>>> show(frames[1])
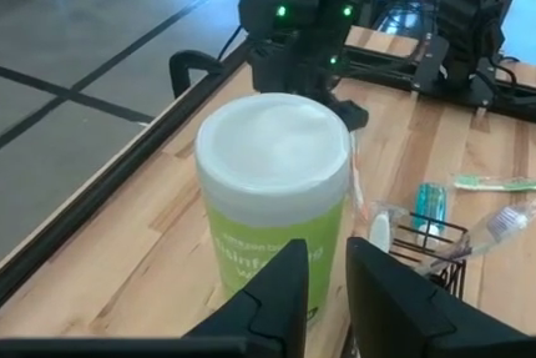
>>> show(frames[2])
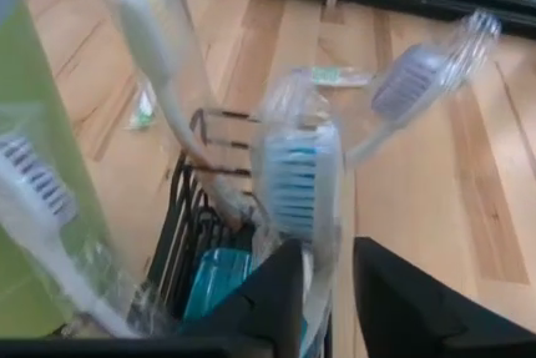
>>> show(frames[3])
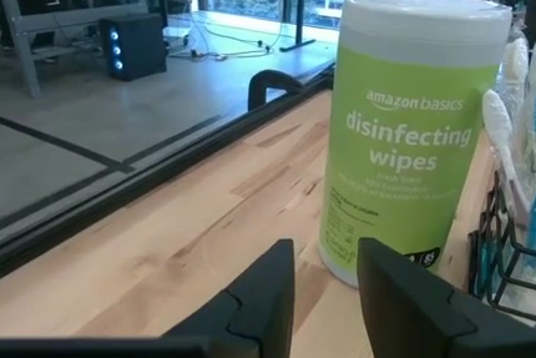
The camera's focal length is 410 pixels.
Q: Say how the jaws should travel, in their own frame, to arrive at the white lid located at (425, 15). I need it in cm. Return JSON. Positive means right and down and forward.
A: {"right_cm": 6.2, "down_cm": -6.7, "forward_cm": 14.3}
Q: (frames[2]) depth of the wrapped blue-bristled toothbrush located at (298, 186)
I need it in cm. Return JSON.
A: {"answer_cm": 11.4}
